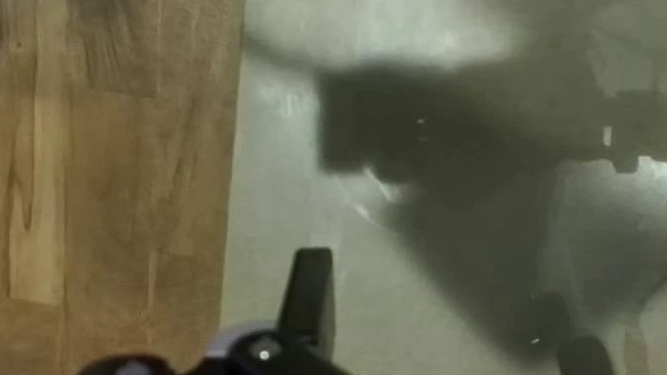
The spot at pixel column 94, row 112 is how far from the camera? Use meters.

1.2 meters

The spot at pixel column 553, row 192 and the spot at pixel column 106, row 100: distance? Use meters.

1.1 meters

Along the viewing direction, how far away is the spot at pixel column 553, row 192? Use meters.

0.2 meters

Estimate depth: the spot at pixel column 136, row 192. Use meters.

1.2 meters

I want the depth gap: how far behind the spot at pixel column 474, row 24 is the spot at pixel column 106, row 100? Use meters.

1.0 meters

